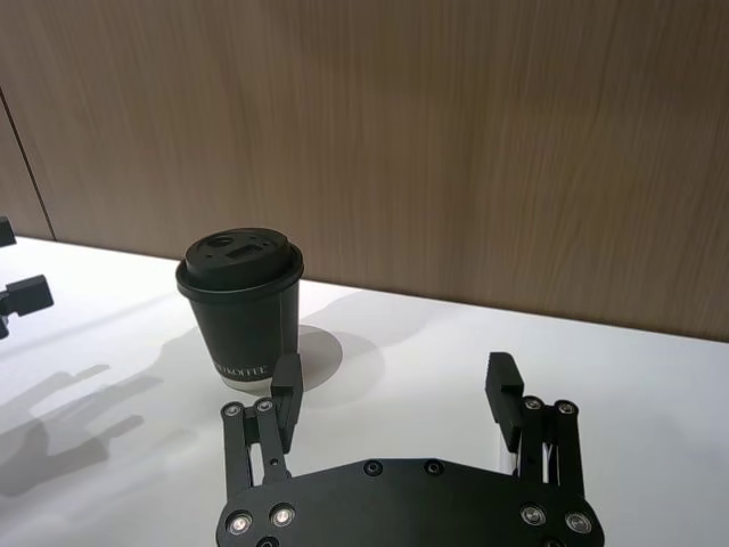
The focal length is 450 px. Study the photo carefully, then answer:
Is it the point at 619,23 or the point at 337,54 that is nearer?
the point at 619,23

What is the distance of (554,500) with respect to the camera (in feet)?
0.344

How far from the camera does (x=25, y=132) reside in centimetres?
53.9

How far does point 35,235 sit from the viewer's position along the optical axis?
62.1 centimetres

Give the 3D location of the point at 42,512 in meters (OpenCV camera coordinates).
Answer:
(-0.187, 0.138, 0.257)

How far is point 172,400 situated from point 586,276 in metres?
0.361

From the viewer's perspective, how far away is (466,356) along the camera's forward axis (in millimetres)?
376

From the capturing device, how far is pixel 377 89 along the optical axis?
15.03 inches

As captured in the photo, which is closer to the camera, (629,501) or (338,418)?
(629,501)

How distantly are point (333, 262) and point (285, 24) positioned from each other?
228 millimetres

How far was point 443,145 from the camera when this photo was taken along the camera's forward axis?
385 mm

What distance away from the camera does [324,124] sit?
413 millimetres

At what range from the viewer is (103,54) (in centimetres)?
45.4

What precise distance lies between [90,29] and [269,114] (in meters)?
0.207

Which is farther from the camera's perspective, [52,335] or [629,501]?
[52,335]

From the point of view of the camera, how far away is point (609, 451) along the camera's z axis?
0.289 meters

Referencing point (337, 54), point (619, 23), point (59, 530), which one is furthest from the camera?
point (337, 54)

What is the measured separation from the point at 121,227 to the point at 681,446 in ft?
2.001

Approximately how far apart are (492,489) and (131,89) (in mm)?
511

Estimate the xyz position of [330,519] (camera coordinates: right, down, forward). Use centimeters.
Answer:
(-0.8, 5.7, 10.3)

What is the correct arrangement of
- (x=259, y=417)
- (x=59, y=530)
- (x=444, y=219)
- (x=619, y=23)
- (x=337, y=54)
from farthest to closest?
(x=444, y=219)
(x=337, y=54)
(x=619, y=23)
(x=59, y=530)
(x=259, y=417)

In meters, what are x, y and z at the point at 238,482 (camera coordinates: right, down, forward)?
(-0.037, 0.060, 0.127)

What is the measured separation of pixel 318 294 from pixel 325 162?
13.6 cm
